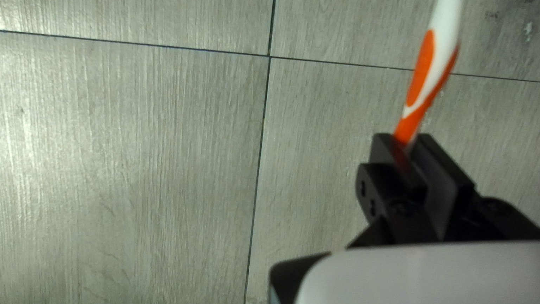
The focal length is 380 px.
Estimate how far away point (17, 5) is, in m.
0.305
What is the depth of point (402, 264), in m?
0.080
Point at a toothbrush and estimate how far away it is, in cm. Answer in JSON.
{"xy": [439, 47], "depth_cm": 11.7}
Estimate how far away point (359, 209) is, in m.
0.378
